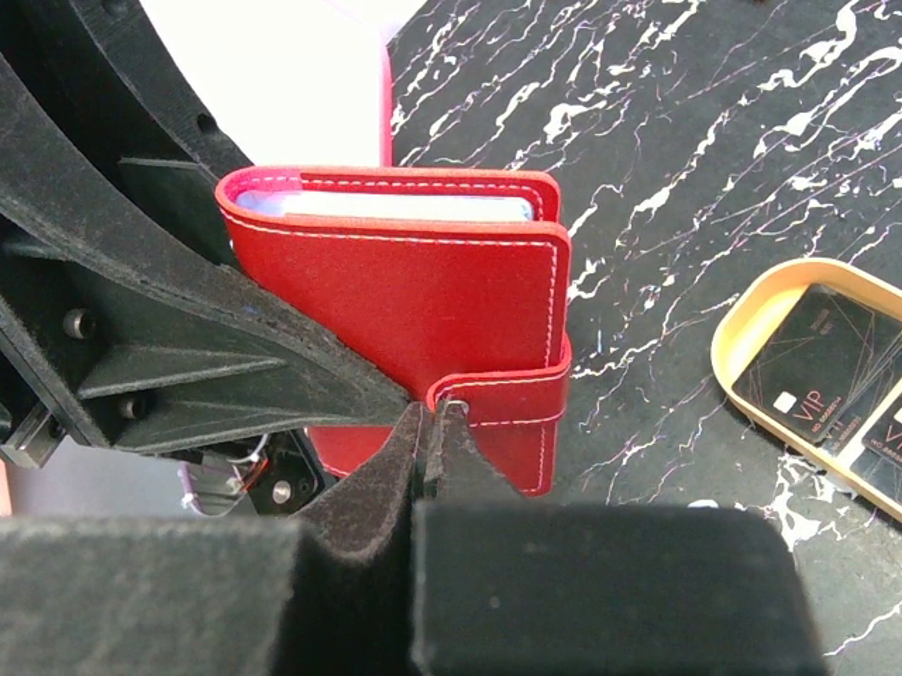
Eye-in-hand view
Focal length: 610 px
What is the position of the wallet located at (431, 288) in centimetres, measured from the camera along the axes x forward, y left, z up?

(13.0, 0.7, 1.2)

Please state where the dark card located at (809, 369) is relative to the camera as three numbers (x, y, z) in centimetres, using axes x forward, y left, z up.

(36.6, -20.8, -1.5)

